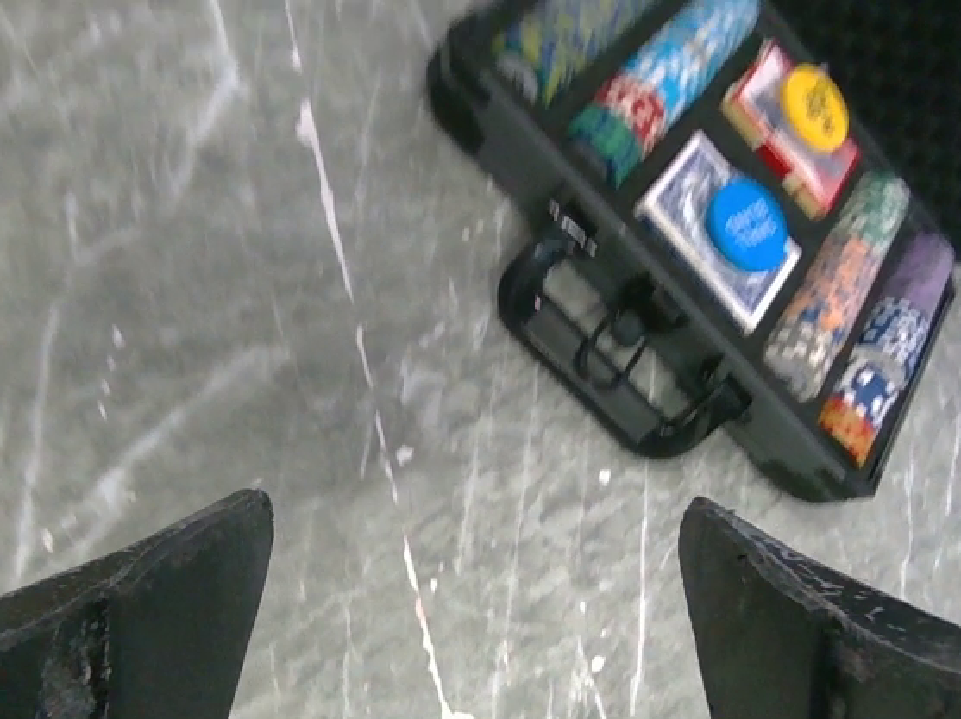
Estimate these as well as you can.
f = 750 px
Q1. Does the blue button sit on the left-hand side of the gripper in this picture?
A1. No.

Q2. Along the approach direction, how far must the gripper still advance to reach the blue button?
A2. Looks like 9.4 inches.

